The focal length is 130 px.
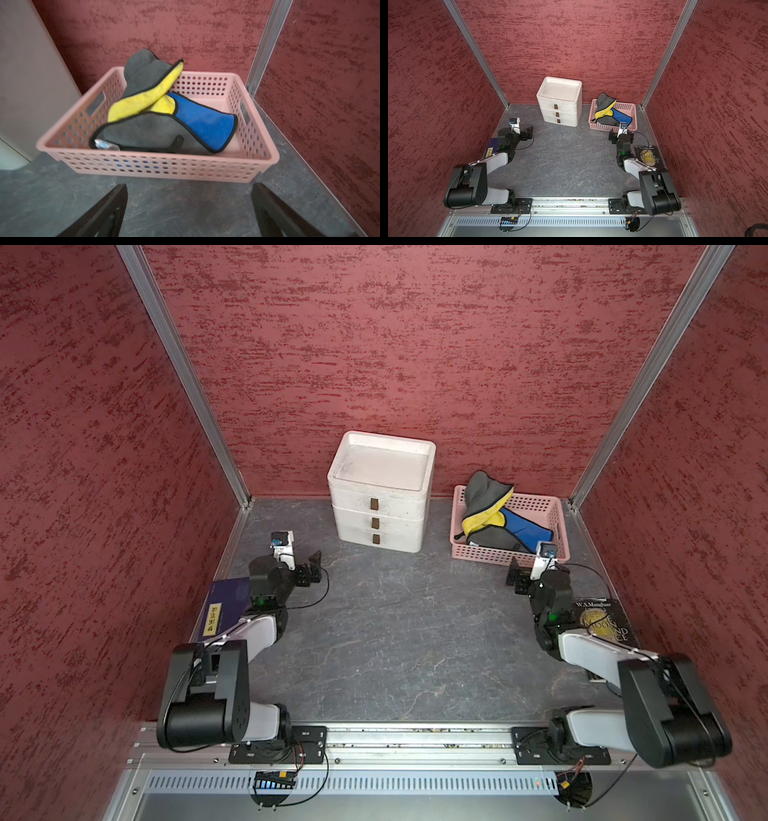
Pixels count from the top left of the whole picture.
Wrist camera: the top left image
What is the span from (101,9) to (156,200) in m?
0.418

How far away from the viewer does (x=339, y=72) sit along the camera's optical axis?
0.823 ft

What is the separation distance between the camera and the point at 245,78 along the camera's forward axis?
1.595 ft

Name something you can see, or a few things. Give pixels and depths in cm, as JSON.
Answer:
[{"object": "pink basket", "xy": [155, 164], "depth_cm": 19.7}]

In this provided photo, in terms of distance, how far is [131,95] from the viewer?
1.003 ft

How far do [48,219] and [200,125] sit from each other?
29.0cm

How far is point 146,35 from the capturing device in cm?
36.8

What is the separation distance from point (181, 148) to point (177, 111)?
0.110 meters

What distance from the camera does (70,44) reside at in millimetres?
358

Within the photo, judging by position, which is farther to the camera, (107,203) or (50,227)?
(50,227)

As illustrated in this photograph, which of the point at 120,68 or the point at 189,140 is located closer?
the point at 189,140

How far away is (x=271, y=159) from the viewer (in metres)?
0.182

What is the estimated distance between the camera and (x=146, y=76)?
32.5 cm

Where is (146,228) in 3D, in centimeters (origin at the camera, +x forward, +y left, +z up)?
(19.2, 6.0, -15.0)

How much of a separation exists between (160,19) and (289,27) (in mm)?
332

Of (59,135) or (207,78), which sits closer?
(59,135)

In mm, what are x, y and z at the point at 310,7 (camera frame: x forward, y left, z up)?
(292, -271, 225)

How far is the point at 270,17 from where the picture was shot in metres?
0.370
